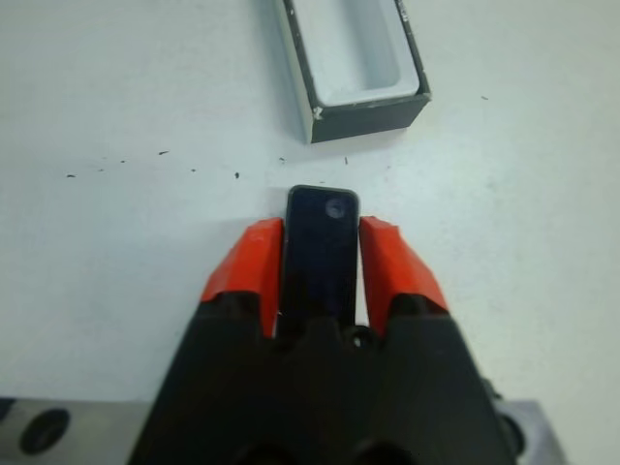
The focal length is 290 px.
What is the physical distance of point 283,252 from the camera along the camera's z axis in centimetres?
10.7

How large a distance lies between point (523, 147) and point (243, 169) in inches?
5.17

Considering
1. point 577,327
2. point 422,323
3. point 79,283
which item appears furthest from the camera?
point 577,327

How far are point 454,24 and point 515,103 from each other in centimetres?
5.0

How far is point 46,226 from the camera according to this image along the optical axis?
10.5 cm

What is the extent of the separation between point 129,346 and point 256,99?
0.358 feet

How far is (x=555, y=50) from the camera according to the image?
14.9 cm

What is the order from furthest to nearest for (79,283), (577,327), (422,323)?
(577,327)
(79,283)
(422,323)

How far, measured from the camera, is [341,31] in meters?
0.13

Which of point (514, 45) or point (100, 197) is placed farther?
point (514, 45)

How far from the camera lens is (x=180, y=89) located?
0.12m

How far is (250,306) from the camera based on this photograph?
0.07m

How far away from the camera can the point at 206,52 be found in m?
0.12

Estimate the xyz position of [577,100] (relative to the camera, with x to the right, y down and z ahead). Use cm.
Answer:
(13.4, -7.8, 14.6)

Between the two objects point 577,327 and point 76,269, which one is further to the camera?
point 577,327

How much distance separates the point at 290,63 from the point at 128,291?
0.11 meters

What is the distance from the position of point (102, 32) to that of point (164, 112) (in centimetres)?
4.7

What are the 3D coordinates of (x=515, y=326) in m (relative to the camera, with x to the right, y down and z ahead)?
(0.084, 0.033, 0.123)

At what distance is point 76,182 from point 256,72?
8.5 centimetres

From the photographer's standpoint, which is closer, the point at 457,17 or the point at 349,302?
the point at 349,302

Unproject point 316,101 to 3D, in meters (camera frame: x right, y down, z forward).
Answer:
(-0.001, -0.055, 0.106)

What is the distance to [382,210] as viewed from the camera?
0.12 meters

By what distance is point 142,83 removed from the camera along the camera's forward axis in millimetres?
118
